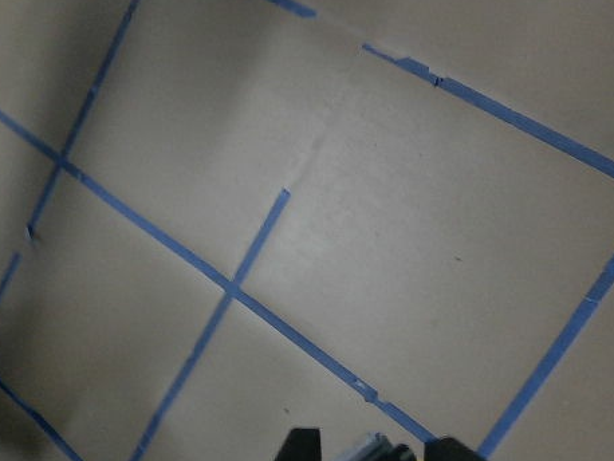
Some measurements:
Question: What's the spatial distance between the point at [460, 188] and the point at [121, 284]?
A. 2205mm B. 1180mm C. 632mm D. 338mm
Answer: D

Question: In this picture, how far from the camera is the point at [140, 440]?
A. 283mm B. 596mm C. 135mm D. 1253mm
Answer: B

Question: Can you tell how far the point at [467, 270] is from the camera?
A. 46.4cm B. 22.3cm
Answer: A

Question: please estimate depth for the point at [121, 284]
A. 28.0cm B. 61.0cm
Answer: B

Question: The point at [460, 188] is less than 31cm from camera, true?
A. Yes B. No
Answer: B

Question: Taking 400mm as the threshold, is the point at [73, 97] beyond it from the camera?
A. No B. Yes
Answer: B

